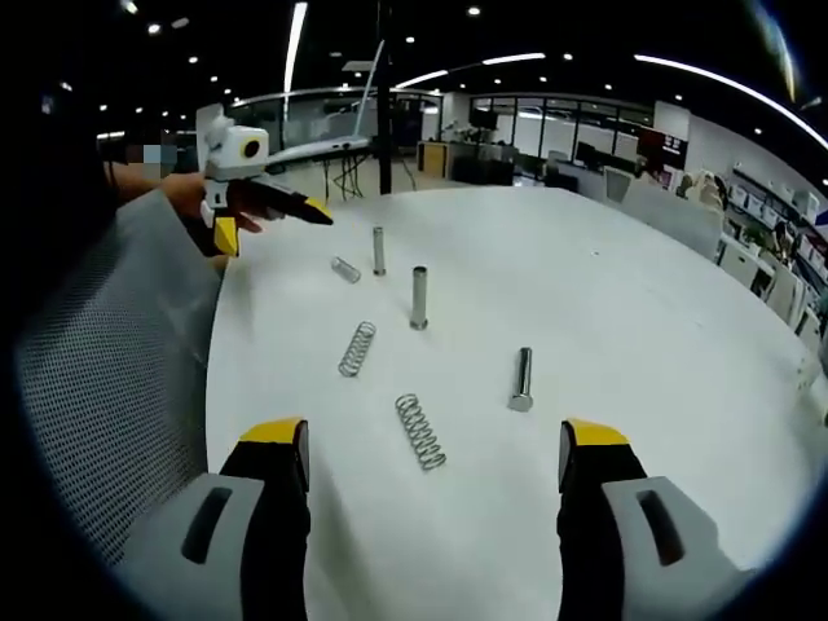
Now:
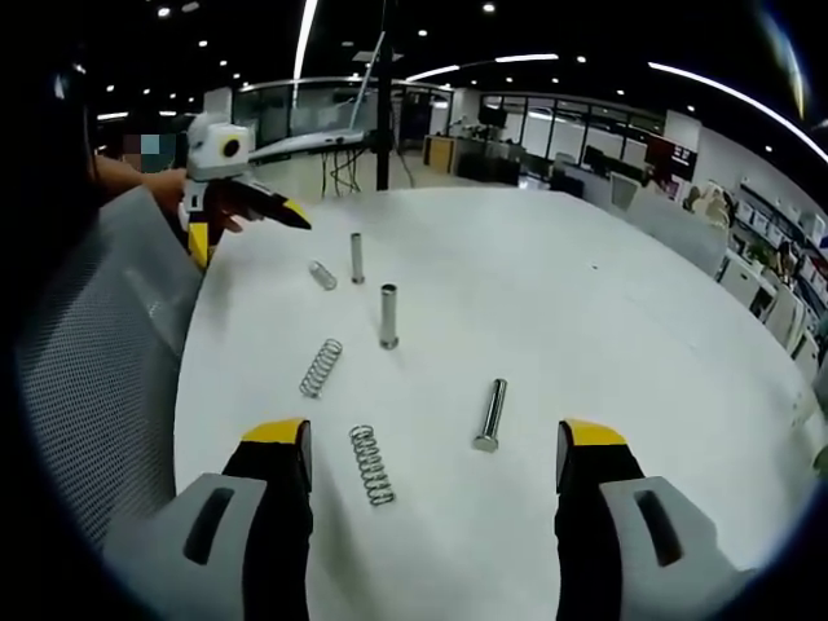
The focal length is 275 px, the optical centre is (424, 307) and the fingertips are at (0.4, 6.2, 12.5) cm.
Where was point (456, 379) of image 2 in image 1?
[484, 352]
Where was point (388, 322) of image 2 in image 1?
[419, 303]
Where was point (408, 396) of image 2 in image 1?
[443, 369]
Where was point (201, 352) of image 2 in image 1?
[229, 348]
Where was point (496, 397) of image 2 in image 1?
[524, 362]
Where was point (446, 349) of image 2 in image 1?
[472, 327]
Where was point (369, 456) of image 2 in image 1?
[416, 423]
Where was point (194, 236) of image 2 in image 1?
[222, 229]
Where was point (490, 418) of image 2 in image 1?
[523, 380]
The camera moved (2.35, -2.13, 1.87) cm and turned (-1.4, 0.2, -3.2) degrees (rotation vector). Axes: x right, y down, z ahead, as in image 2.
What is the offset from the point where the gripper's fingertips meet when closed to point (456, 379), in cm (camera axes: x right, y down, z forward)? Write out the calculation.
Match in image 1: (484, 352)
Lens distortion: small
Without the rotation = (484, 352) rotated by (1.4, -0.2, 3.2) degrees = (480, 348)
Disparity in y = 348 - 379 = -31 px
Pixels from centre = 348 - 307 = 41 px
Depth = (focal length * move down - pixels from centre * move ahead) / disparity = (275 * (-2.13) - 41 * 1.87) / (-31) = (-585.75 - 76.67) / (-31) = -662.42 / (-31) = 21.4 cm
Right of the camera ~ 2.5 cm
Down from the camera ~ 5.8 cm
From the fingertips = (right, down, depth) - fingertips = (2.5, 5.8, 21.4) - (0.4, 6.2, 12.5) = (2.1, -0.4, 8.9) cm
Between the fingers? no
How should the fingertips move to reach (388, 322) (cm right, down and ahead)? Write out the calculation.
Match in image 1: (419, 303)
Lens distortion: small
Without the rotation = (419, 303) rotated by (1.4, -0.2, 3.2) degrees = (418, 296)
Disparity in x = 418 - 388 = 30 px
Pixels from centre = 418 - 424 = -6 px
Depth = (focal length * move right - pixels from centre * move ahead) / disparity = (275 * 2.35 - (-6) * 1.87) / 30 = (646.25 - (-11.22)) / 30 = 657.47 / 30 = 21.9 cm
Right of the camera = (x - centre x) * depth / focal length = (388 - 424) * 21.9 / 275 = -2.9 cm
Down from the camera = (y - centre y) * depth / focal length = (322 - 307) * 21.9 / 275 = 1.2 cm
From the fingertips = (right, down, depth) - fingertips = (-2.9, 1.2, 21.9) - (0.4, 6.2, 12.5) = (-3.3, -5.0, 9.4) cm
Between the fingers? no
